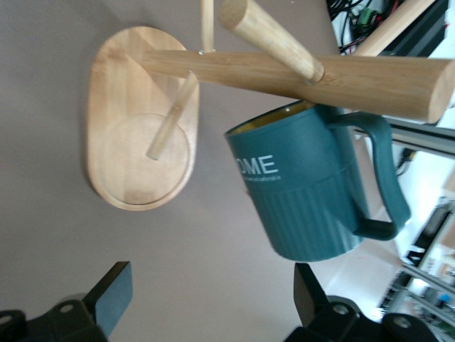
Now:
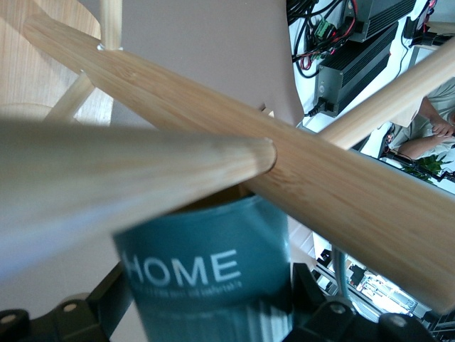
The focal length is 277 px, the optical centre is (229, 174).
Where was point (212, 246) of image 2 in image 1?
[294, 139]
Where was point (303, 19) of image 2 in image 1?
[345, 12]
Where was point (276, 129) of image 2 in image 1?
[323, 56]
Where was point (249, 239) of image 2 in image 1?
[317, 135]
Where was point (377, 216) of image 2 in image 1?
[383, 75]
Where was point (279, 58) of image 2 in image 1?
[327, 51]
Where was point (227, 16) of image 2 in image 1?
hidden
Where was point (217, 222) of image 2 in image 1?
[295, 123]
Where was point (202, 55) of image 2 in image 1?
hidden
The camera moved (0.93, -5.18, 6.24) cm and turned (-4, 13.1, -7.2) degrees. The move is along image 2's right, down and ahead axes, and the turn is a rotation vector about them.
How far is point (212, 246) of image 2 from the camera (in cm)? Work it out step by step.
Same point in image 1: (294, 139)
Lens distortion: small
Without the rotation = (294, 139) rotated by (4, -13.1, 7.2) degrees = (235, 125)
Shift in y = 125 − 246 = -121 px
Pixels from centre = 125 − 174 = -49 px
Depth = (focal length × move down − pixels from centre × move ahead) / shift = (277 × (-5.18) − (-49) × 6.24) / (-121) = (-1434.86 − (-305.76)) / (-121) = -1129.1 / (-121) = 9.3 cm
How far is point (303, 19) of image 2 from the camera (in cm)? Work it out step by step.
Same point in image 1: (345, 12)
Lens distortion: small
Without the rotation = (345, 12) rotated by (4, -13.1, 7.2) degrees = (299, 10)
Shift in y = 10 − 19 = -9 px, too small to triangulate
Depth ≈ 46.6 cm
